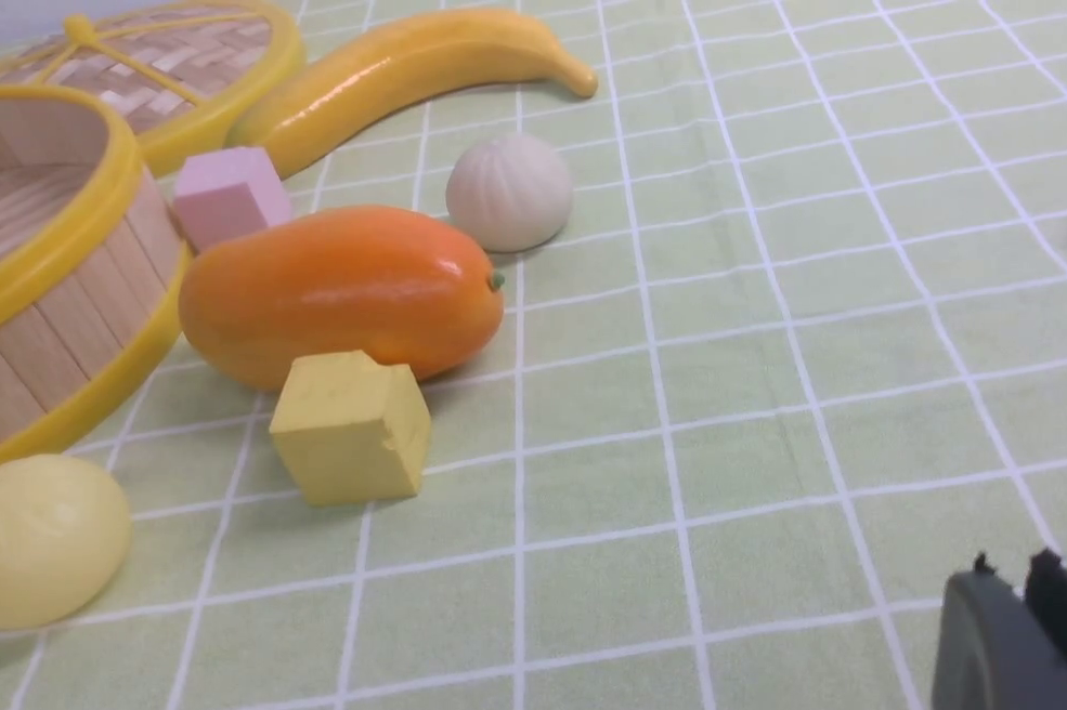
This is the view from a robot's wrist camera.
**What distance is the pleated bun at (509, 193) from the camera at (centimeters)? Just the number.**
39.0

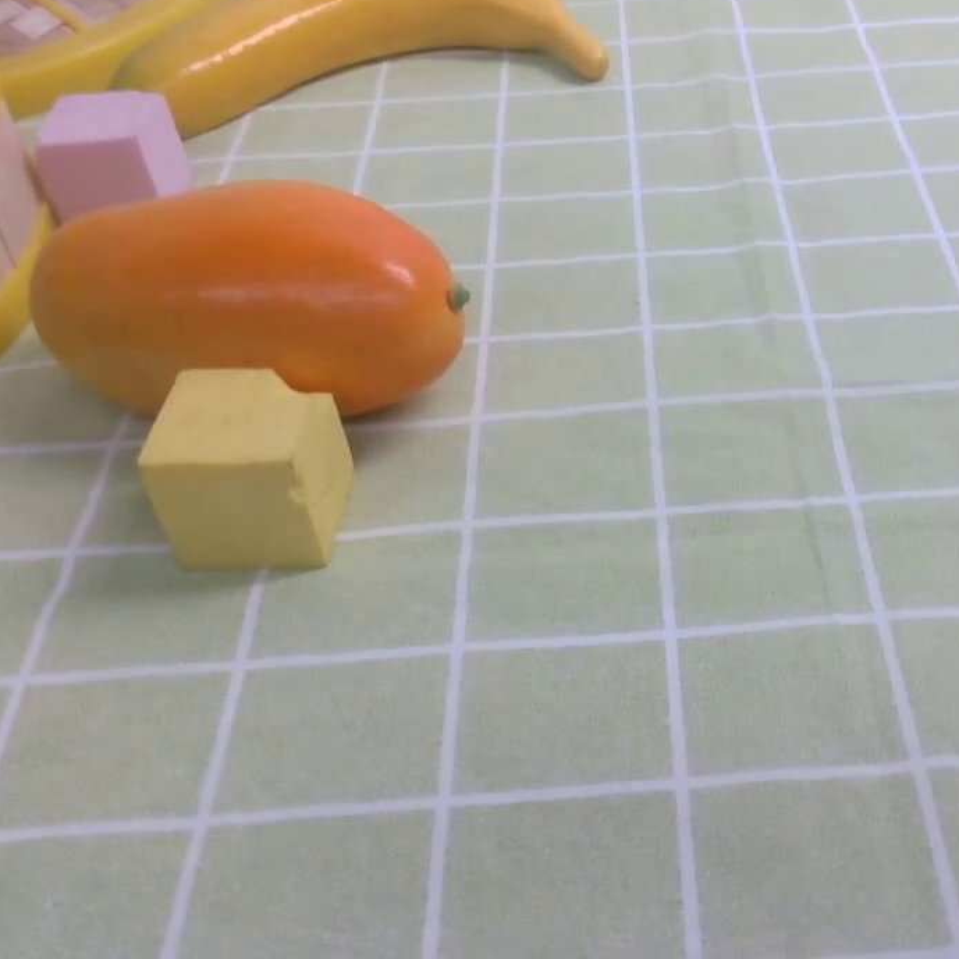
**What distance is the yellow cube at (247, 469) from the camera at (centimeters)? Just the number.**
29.4

